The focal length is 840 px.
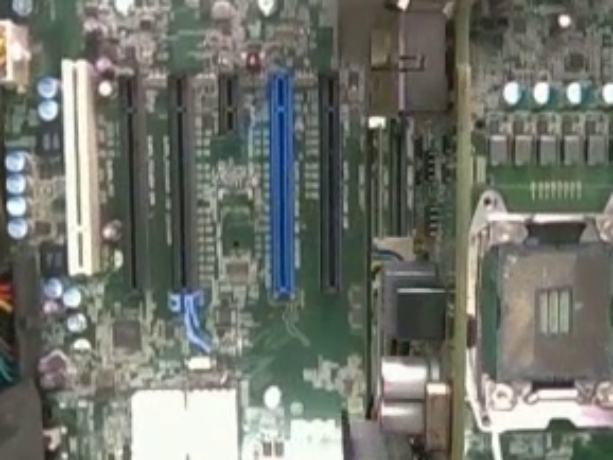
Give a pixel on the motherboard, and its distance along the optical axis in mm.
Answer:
[200, 448], 352 mm

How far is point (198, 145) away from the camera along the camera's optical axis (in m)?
0.350

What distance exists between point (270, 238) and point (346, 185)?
0.127ft

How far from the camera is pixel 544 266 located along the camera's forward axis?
348mm

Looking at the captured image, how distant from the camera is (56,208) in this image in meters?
0.352

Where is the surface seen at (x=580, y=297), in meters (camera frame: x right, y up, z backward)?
(0.116, -0.029, -0.348)

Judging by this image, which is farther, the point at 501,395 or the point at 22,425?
the point at 501,395

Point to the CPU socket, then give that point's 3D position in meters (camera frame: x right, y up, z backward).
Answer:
[556, 306], at (0.106, -0.032, -0.350)

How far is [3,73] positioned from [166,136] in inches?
2.61

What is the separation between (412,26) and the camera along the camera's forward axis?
12.2 centimetres

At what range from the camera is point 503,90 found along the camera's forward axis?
0.340 meters

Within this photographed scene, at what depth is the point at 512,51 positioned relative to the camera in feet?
1.136

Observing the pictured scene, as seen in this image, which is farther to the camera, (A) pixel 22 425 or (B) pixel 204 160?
(B) pixel 204 160

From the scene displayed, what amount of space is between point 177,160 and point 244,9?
0.068m

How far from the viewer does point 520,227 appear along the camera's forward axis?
1.138ft

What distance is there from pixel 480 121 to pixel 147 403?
0.182m

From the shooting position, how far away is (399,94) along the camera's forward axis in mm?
123

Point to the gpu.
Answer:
(457,384)

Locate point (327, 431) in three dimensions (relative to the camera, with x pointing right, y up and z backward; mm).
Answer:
(9, -86, -355)
